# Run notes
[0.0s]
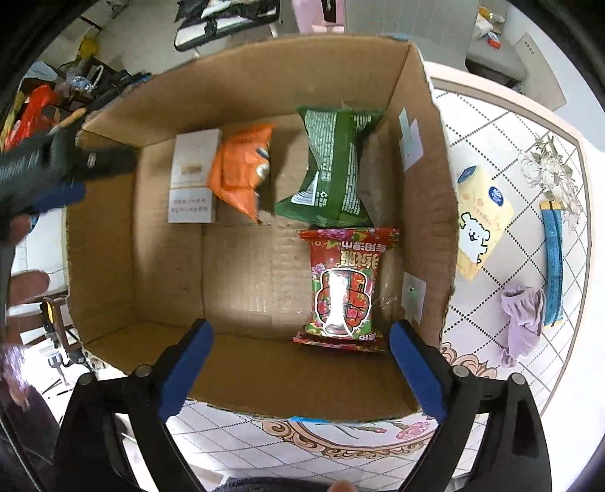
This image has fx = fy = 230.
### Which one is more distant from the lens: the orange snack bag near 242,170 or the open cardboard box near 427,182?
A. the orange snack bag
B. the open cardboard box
A. the orange snack bag

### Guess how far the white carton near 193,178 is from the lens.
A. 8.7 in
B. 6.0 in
A. 8.7 in

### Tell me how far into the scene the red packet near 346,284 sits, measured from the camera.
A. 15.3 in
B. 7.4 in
B. 7.4 in

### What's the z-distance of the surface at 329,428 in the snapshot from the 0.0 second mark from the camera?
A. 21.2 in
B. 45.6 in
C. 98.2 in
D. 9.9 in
D. 9.9 in

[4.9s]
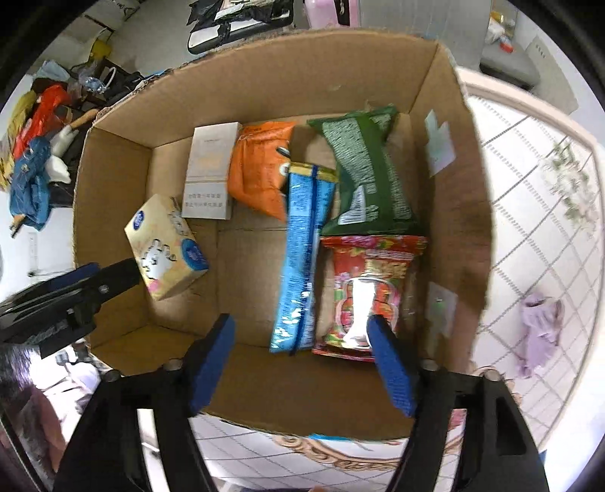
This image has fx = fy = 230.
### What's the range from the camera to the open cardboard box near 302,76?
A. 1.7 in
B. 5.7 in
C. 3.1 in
B. 5.7 in

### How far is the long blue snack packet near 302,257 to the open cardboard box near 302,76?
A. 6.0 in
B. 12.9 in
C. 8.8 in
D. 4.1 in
A. 6.0 in

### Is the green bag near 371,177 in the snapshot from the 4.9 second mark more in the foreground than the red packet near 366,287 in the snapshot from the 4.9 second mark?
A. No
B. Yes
B. Yes

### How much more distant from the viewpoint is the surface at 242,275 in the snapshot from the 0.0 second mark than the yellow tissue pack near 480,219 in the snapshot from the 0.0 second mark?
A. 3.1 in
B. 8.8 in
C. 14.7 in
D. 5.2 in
A. 3.1 in

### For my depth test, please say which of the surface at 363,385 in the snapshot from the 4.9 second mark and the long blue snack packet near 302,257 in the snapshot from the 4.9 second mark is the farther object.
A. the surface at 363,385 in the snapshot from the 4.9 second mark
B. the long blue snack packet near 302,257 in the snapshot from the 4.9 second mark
B. the long blue snack packet near 302,257 in the snapshot from the 4.9 second mark

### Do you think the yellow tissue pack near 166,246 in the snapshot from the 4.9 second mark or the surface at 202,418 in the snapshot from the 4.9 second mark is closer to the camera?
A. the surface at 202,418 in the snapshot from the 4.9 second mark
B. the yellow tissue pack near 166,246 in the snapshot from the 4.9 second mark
B. the yellow tissue pack near 166,246 in the snapshot from the 4.9 second mark

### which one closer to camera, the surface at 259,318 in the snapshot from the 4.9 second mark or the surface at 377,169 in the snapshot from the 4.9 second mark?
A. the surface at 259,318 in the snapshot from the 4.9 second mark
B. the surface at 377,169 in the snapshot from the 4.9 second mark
B. the surface at 377,169 in the snapshot from the 4.9 second mark

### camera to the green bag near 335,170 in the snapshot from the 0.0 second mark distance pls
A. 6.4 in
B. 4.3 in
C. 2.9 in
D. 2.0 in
A. 6.4 in

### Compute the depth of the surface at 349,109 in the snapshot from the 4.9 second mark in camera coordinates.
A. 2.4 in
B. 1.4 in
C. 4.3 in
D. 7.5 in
D. 7.5 in

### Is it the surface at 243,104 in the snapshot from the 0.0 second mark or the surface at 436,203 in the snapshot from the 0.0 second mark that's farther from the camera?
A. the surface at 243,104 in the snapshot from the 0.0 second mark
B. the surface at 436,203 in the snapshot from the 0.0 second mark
A. the surface at 243,104 in the snapshot from the 0.0 second mark

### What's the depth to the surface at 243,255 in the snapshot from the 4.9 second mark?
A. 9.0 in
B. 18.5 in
A. 9.0 in

